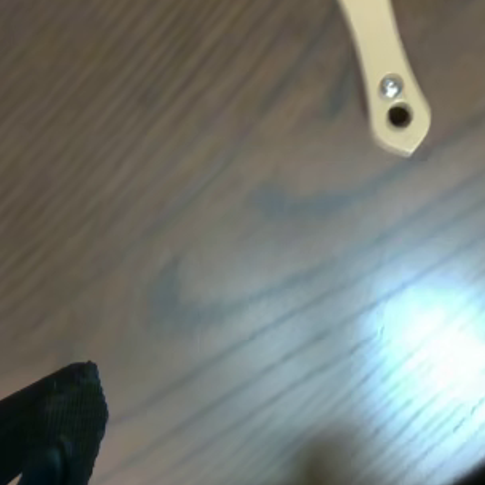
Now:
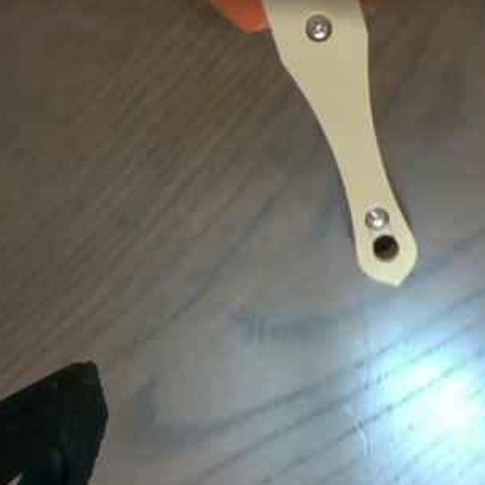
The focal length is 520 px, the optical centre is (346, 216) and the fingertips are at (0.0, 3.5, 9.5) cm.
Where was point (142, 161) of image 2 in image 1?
[162, 36]
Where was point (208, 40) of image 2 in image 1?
out of view
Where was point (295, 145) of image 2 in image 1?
[311, 18]
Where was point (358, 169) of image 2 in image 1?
[372, 37]
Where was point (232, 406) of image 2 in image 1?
[251, 283]
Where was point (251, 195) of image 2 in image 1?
[268, 69]
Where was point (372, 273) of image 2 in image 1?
[385, 143]
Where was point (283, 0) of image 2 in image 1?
out of view
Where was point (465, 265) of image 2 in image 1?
[476, 140]
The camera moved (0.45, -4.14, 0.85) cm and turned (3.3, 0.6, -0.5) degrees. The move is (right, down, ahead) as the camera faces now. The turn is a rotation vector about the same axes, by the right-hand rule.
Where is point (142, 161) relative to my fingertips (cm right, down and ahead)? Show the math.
In image 1: (162, 36)
Lens distortion: small
With the camera's turn undone = (162, 36) rotated by (-3.3, -0.6, 0.5) degrees = (161, 67)
Parallax in y = 67 − 161 = -94 px
Pixels from centre = 67 − 216 = -149 px
Depth = (focal length × move down − pixels from centre × move ahead) ÷ parallax = (520 × (-4.14) − (-149) × 0.85) ÷ (-94) = (-2152.8 − (-126.65)) ÷ (-94) = -2026.15 ÷ (-94) = 21.6 cm
Right of the camera = (x − centre x) × depth ÷ focal length = (142 − 346) × 21.6 ÷ 520 = -8.5 cm
Down from the camera = (y − centre y) × depth ÷ focal length = (161 − 216) × 21.6 ÷ 520 = -2.3 cm
From the fingertips = (right, down, depth) − fingertips = (-8.5, -2.3, 21.6) − (0.0, 3.5, 9.5) = (-8.5, -5.8, 12.1) cm
Between the fingers? no
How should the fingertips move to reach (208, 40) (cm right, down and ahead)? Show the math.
In image 1: out of view, so can't triangulate
Depth by eye ≈ 20.2 cm
Right of the camera = (x − centre x) × depth ÷ focal length = (208 − 346) × 20.2 ÷ 520 = -5.4 cm
Down from the camera = (y − centre y) × depth ÷ focal length = (40 − 216) × 20.2 ÷ 520 = -6.8 cm
From the fingertips = (right, down, depth) − fingertips = (-5.4, -6.8, 20.2) − (0.0, 3.5, 9.5) = (-5.4, -10.3, 10.7) cm
Between the fingers? no
